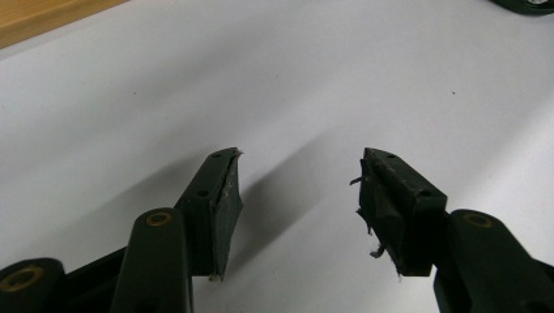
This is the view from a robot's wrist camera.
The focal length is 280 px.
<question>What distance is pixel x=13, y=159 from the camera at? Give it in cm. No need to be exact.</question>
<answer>11 cm</answer>
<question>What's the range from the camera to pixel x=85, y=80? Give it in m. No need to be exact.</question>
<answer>0.12 m</answer>
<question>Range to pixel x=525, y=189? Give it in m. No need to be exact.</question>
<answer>0.17 m</answer>
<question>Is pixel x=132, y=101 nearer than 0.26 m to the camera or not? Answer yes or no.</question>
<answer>yes</answer>
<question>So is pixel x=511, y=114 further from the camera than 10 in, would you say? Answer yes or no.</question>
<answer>no</answer>
